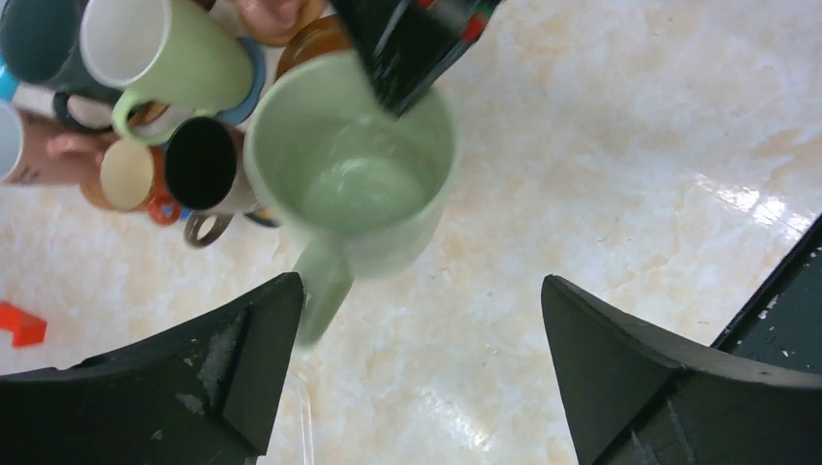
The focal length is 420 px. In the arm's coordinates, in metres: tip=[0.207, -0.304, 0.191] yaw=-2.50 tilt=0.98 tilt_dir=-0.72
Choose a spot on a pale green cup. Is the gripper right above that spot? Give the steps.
Pale green cup: at (349, 167)
Where the gripper would land: (486, 275)
Error right in the picture ≈ -0.058 m
Error up in the picture ≈ 0.062 m
Picture right, in the arm's axes = (cos(yaw), sin(yaw)) = (cos(-2.50), sin(-2.50)) = (-0.801, -0.598)
Picture up, in the arm's axes = (-sin(yaw), cos(yaw)) = (0.598, -0.801)
Move = error right × picture right + error up × picture up = -0.058 × (-0.801, -0.598) + 0.062 × (0.598, -0.801) = (0.084, -0.015) m
New position = tip + move = (0.207, -0.304) + (0.084, -0.015) = (0.291, -0.319) m
Length of the move = √(0.084² + (-0.015)²) = 0.085 m
Lined up (within 0.02 m)? 0.085 ≥ 0.02, so no
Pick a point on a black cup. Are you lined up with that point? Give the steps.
Black cup: at (38, 21)
Where the gripper would land: (486, 275)
Error right in the picture ≈ -0.352 m
Error up in the picture ≈ 0.208 m
Picture right, in the arm's axes = (cos(yaw), sin(yaw)) = (cos(-2.50), sin(-2.50)) = (-0.801, -0.598)
Picture up, in the arm's axes = (-sin(yaw), cos(yaw)) = (0.598, -0.801)
Move = error right × picture right + error up × picture up = -0.352 × (-0.801, -0.598) + 0.208 × (0.598, -0.801) = (0.406, 0.044) m
New position = tip + move = (0.207, -0.304) + (0.406, 0.044) = (0.613, -0.260) m
Length of the move = √(0.406² + 0.044²) = 0.408 m
Lined up (within 0.02 m)? 0.408 ≥ 0.02, so no
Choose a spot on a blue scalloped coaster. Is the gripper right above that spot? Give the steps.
Blue scalloped coaster: at (235, 111)
Where the gripper would land: (486, 275)
Error right in the picture ≈ -0.225 m
Error up in the picture ≈ 0.148 m
Picture right, in the arm's axes = (cos(yaw), sin(yaw)) = (cos(-2.50), sin(-2.50)) = (-0.801, -0.598)
Picture up, in the arm's axes = (-sin(yaw), cos(yaw)) = (0.598, -0.801)
Move = error right × picture right + error up × picture up = -0.225 × (-0.801, -0.598) + 0.148 × (0.598, -0.801) = (0.269, 0.016) m
New position = tip + move = (0.207, -0.304) + (0.269, 0.016) = (0.476, -0.288) m
Length of the move = √(0.269² + 0.016²) = 0.269 m
Lined up (within 0.02 m)? 0.269 ≥ 0.02, so no
